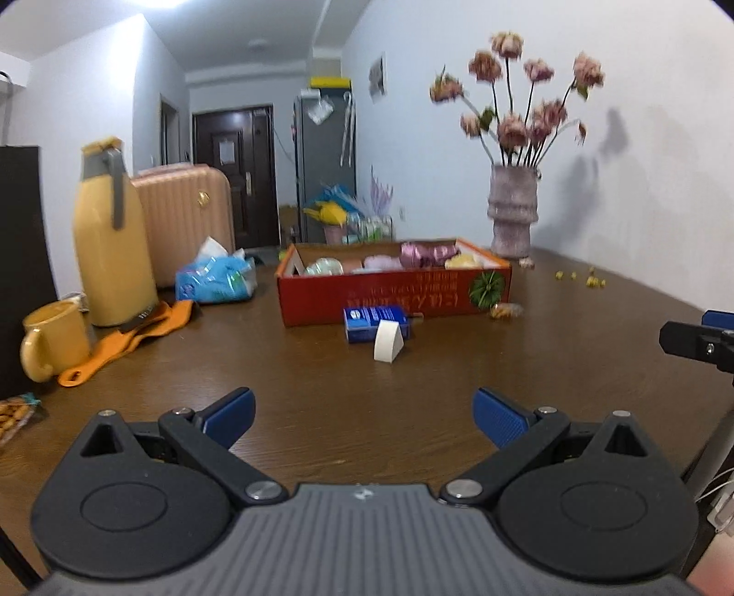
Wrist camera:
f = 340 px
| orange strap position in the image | 133,339 |
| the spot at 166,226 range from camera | 57 cm |
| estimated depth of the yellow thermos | 42 cm |
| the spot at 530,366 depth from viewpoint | 34 cm |
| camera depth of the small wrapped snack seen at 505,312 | 46 cm |
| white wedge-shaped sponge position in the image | 388,342 |
